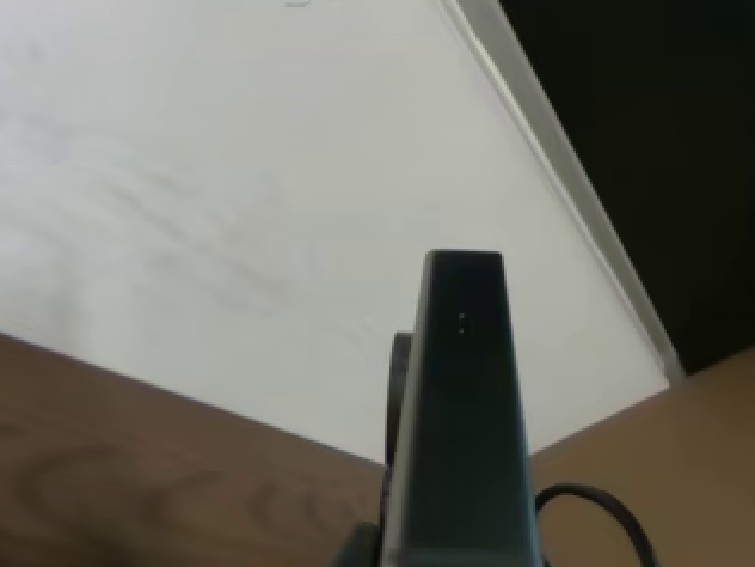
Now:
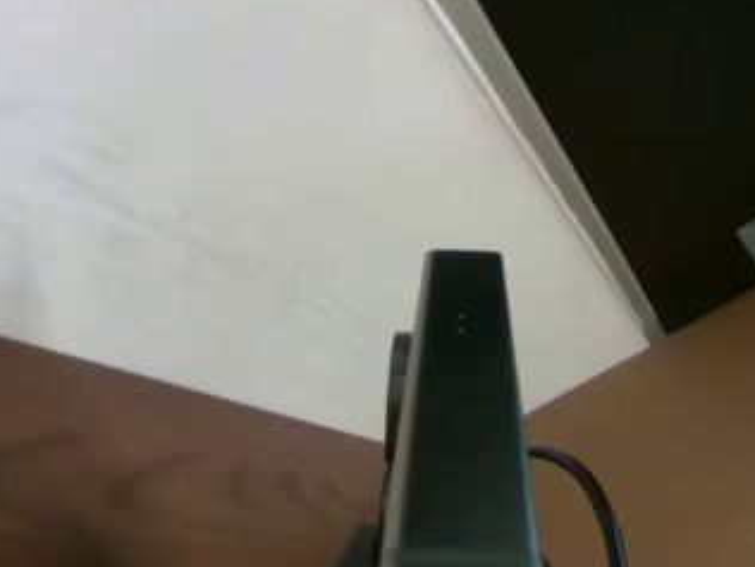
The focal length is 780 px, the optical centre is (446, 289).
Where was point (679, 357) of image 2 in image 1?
[700, 399]
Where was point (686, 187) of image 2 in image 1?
[714, 232]
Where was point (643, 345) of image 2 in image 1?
[664, 385]
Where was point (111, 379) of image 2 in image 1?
[145, 394]
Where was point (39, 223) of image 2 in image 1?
[92, 242]
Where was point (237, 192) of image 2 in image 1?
[281, 220]
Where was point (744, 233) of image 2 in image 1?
out of view
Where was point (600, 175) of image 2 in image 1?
[630, 217]
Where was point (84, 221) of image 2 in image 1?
[134, 241]
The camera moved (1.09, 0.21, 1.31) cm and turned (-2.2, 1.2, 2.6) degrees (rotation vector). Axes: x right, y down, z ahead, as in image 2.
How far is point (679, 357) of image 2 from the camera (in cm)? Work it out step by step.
Match in image 1: (700, 399)
Lens distortion: small
With the camera's turn undone = (700, 399) rotated by (2.2, -1.2, -2.6) degrees = (685, 357)
Parallax in x = 685 − 679 = 6 px, too small to triangulate
Depth by eye ≈ 109.4 cm
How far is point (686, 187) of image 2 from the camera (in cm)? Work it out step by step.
Match in image 1: (714, 232)
Lens distortion: small
With the camera's turn undone = (714, 232) rotated by (2.2, -1.2, -2.6) degrees = (693, 191)
Parallax in x = 693 − 686 = 7 px, too small to triangulate
Depth by eye ≈ 82.8 cm
